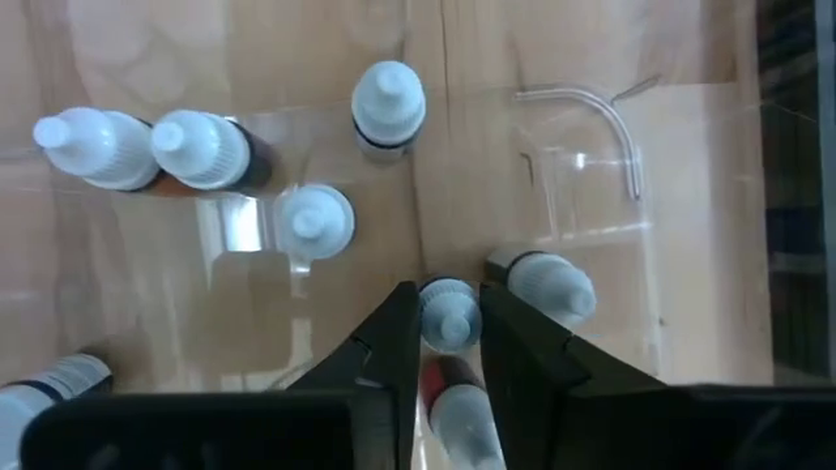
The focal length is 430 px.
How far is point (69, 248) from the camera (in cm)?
12.8
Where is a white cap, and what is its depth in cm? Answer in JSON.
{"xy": [199, 142], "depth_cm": 8.9}
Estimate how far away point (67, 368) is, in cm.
11.7
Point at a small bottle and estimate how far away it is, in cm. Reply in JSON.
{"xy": [387, 97], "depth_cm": 9.2}
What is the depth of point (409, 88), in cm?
9.3
